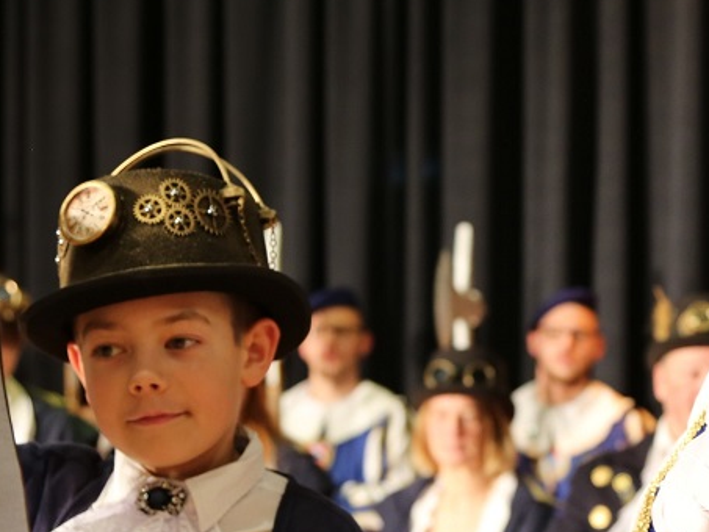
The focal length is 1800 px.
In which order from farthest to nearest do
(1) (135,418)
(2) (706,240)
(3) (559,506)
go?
(2) (706,240)
(3) (559,506)
(1) (135,418)

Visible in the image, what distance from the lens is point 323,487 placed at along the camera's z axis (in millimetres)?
5164

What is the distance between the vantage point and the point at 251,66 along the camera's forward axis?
6.90 meters

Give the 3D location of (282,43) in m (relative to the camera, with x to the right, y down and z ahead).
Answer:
(-0.27, -0.84, 6.84)

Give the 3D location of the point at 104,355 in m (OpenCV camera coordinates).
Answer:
(-0.29, 0.10, 2.11)

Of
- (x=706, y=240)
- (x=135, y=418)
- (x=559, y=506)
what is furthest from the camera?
(x=706, y=240)

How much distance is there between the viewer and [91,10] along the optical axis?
704 cm

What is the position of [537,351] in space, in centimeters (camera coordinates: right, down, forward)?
(58, 27, 570)

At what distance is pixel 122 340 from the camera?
82.8 inches

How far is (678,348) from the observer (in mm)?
4560

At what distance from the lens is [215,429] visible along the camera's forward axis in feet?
6.93

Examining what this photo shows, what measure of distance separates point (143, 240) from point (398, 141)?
473 centimetres

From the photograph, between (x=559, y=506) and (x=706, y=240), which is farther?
(x=706, y=240)

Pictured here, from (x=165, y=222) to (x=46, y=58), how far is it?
5038 millimetres

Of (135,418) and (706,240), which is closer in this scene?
(135,418)

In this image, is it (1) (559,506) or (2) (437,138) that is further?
(2) (437,138)

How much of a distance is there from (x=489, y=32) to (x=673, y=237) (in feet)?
3.48

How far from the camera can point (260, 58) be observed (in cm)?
692

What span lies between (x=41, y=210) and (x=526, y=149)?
6.16 feet

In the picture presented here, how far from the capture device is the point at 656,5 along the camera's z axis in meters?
6.34

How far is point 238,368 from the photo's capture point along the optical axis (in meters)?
2.18

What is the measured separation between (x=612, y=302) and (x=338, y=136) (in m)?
1.26

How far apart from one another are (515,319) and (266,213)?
430 cm
